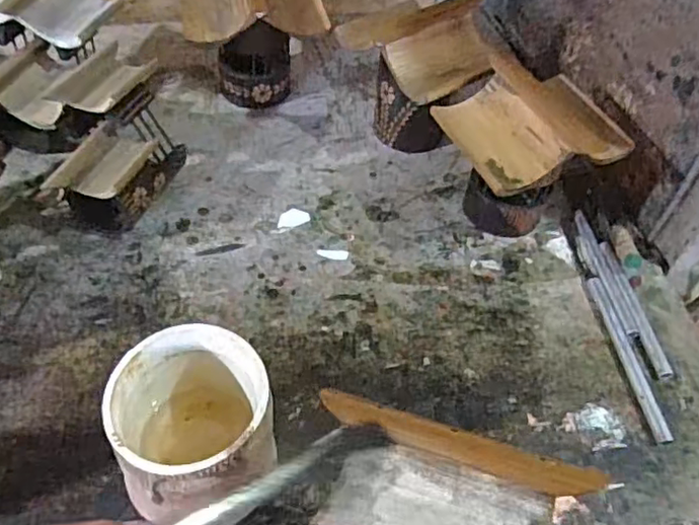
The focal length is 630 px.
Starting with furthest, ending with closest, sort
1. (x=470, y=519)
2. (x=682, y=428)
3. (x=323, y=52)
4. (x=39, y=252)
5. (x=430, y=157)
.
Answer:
(x=323, y=52) > (x=430, y=157) > (x=39, y=252) > (x=682, y=428) > (x=470, y=519)

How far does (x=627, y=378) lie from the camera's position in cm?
53.7

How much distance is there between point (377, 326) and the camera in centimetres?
55.7

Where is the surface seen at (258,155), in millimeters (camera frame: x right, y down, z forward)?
(-98, -115, 684)

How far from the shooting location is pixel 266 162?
0.677 m

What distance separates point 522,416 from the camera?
0.512 meters

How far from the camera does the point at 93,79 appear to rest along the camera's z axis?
555 millimetres

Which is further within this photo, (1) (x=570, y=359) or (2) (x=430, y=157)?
(2) (x=430, y=157)

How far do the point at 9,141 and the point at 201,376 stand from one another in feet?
1.311

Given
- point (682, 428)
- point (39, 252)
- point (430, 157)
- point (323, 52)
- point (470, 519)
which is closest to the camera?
point (470, 519)

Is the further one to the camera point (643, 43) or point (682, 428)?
point (643, 43)

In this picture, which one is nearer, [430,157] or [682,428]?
[682,428]

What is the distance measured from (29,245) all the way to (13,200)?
6.0 cm

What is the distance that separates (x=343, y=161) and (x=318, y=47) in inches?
8.54

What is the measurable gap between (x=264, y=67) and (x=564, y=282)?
1.295 feet

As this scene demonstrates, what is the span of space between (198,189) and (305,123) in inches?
6.01

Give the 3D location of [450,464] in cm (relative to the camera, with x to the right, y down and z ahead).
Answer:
(4.8, 9.5, 29.9)

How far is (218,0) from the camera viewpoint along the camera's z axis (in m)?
0.667

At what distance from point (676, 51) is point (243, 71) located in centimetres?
43.4

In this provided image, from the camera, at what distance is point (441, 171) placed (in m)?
0.689

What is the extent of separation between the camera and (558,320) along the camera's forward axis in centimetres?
57.3

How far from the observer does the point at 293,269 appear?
59.0 cm

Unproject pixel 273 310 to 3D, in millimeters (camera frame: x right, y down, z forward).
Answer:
(-68, 43, 562)
